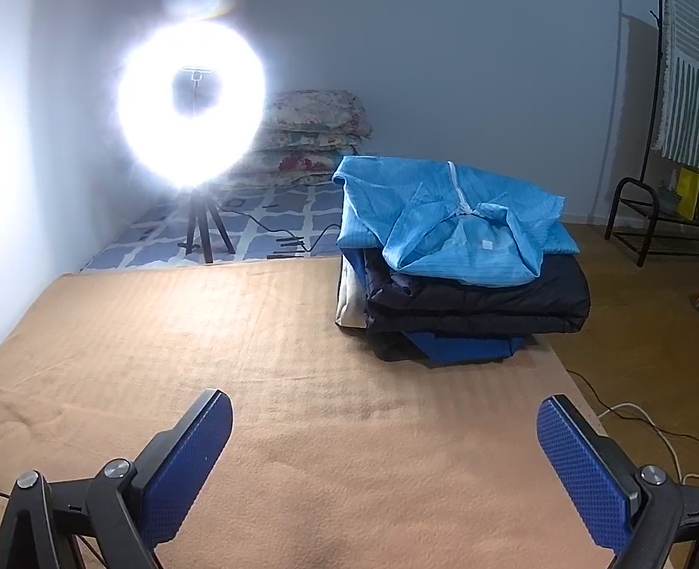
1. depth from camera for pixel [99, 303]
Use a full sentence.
In camera coordinates, pixel [99, 303] has a depth of 58.7 cm.
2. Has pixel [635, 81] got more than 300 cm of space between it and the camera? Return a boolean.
False
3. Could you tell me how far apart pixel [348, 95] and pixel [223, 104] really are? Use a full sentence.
The straight-line distance between pixel [348, 95] and pixel [223, 104] is 65.7 cm.
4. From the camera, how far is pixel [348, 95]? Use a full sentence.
Along the camera's viewing axis, pixel [348, 95] is 118.5 cm out.
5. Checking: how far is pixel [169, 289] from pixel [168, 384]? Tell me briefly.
Straight-line distance, pixel [169, 289] to pixel [168, 384]: 25.0 cm.
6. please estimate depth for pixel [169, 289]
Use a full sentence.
The image puts pixel [169, 289] at a depth of 62.7 cm.
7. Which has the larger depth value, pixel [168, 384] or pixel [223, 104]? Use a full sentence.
In terms of distance to the camera, between pixel [168, 384] and pixel [223, 104] the larger belongs to pixel [223, 104].
